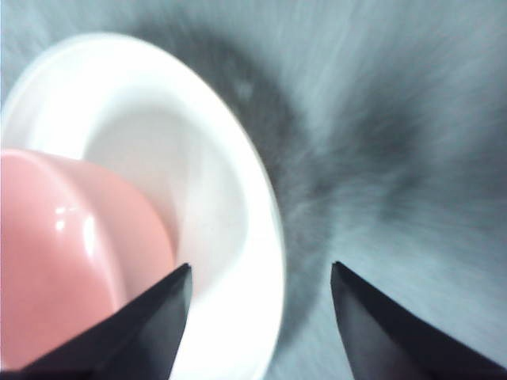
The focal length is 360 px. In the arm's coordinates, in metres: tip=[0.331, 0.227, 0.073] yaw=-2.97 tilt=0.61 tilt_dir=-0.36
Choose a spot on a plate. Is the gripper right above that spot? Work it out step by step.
Plate: pixel (108, 100)
Where the gripper would land: (306, 251)
Offset right in the image ≈ -0.105 m
Offset up in the image ≈ 0.069 m
Image right, in the arm's axes = (cos(yaw), sin(yaw)) = (cos(-2.97), sin(-2.97)) = (-0.985, -0.171)
Image up, in the arm's axes = (-sin(yaw), cos(yaw)) = (0.171, -0.985)
Move = offset right × image right + offset up × image up = -0.105 × (-0.985, -0.171) + 0.069 × (0.171, -0.985) = (0.115, -0.050) m
Target = tip + move = (0.331, 0.227) + (0.115, -0.050) = (0.446, 0.177) m
Length of the move = √(0.115² + (-0.050)²) = 0.125 m
Lined up (within 0.02 m)? 0.125 ≥ 0.02, so no
